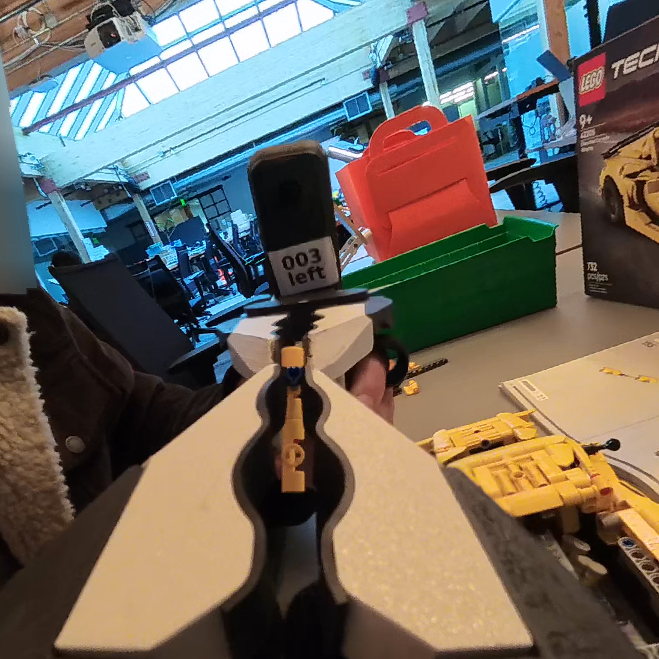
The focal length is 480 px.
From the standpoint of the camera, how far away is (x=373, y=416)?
0.359 feet

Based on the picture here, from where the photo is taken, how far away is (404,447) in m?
0.10

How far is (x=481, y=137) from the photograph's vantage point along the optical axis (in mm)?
4895

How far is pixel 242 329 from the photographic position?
0.23m

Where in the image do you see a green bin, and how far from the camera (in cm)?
(464, 278), 65.7 cm

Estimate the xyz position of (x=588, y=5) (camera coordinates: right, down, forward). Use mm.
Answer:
(1202, -1460, 2751)

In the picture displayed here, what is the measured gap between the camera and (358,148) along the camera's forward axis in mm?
4221

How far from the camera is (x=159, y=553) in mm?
70

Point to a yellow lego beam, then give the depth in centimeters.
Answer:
(293,446), 15.0 centimeters

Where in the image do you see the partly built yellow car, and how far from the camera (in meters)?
[551, 490], 0.236 meters

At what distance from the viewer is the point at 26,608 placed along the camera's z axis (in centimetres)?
5.9

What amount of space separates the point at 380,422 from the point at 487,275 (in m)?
0.58

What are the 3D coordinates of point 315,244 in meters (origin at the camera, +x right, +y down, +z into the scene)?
(-0.010, -0.045, 0.304)

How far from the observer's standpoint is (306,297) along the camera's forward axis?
29.2 centimetres
